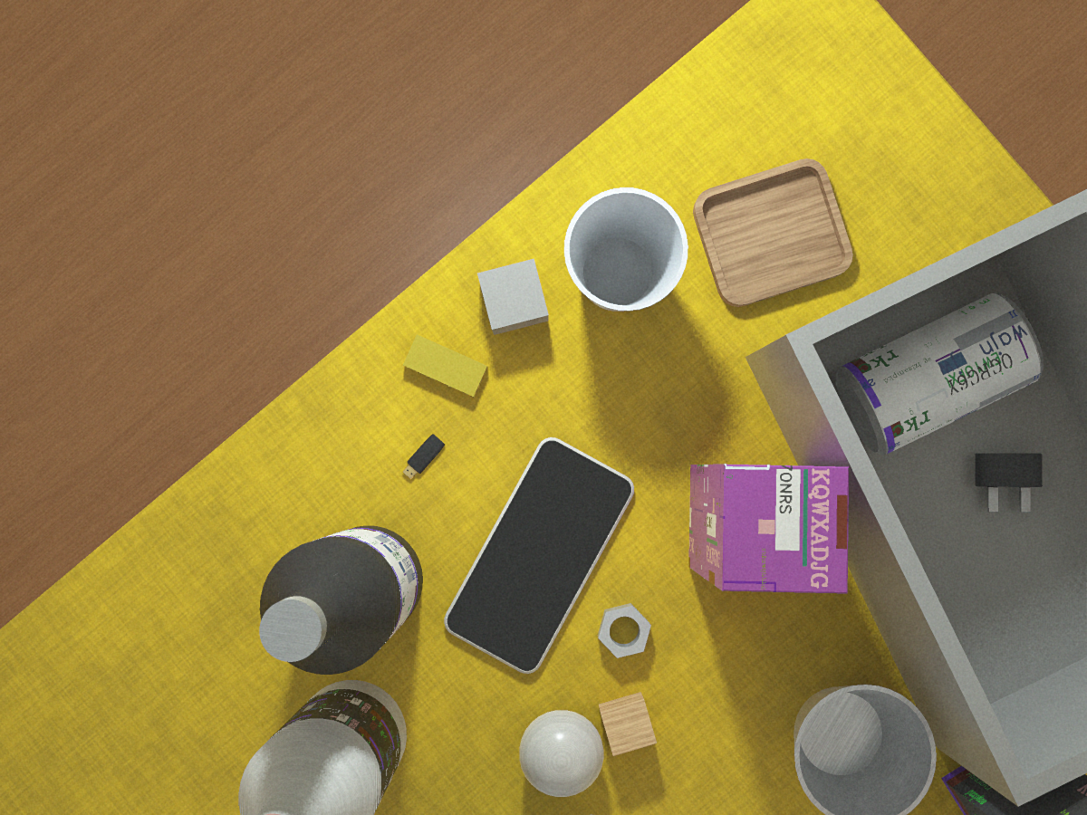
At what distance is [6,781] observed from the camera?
0.984 m

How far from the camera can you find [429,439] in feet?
3.242

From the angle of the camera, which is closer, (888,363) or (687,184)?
(888,363)

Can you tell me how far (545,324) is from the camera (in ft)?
3.269

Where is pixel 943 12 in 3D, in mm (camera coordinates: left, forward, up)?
(-536, 1911, 529)

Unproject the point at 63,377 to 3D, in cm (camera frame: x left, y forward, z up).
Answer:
(63.7, 189.3, 4.0)

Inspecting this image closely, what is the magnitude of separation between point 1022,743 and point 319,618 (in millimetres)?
455

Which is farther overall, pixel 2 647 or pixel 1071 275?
pixel 2 647

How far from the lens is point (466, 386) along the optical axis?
3.224ft

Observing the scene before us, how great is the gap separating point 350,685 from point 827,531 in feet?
1.159

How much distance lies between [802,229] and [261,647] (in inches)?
18.69

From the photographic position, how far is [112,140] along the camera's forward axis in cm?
190.6

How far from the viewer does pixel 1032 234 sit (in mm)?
827

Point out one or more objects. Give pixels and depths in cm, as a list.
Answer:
- plug (423,455): 98.7 cm
- can (939,373): 92.5 cm

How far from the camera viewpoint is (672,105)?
100.2 centimetres

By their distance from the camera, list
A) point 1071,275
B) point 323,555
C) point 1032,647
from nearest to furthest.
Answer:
point 323,555 → point 1071,275 → point 1032,647

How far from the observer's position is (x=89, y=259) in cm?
190.0

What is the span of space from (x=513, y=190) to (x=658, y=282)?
97.5cm
